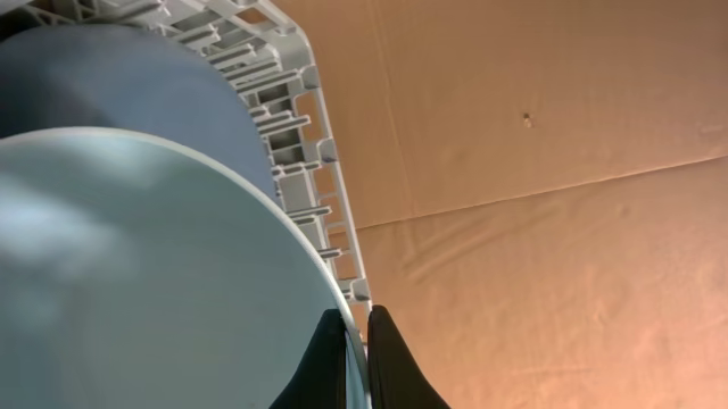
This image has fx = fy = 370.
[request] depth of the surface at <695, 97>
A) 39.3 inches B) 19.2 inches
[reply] B
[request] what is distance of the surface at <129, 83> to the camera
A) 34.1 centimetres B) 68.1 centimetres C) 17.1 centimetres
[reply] C
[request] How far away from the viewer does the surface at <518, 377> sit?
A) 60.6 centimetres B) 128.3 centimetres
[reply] A
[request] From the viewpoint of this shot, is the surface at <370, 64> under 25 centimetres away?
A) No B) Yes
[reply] A
